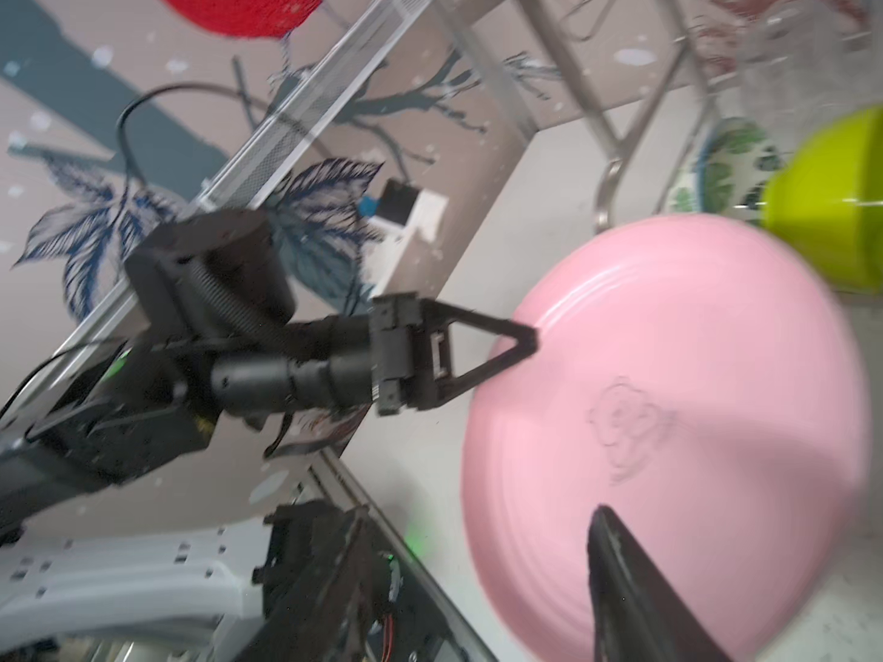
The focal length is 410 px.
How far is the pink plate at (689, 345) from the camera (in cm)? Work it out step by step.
Physical span ~ 19.7 cm
Opposite edges: (464, 438), (871, 438)
Span in pixels = 871 - 464 = 407 px
Distance from the camera = focal length * physical span / span in pixels = 410 * 19.7 / 407 = 19.8 cm
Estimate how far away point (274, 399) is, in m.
0.252
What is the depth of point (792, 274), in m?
0.158
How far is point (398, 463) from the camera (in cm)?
56.4
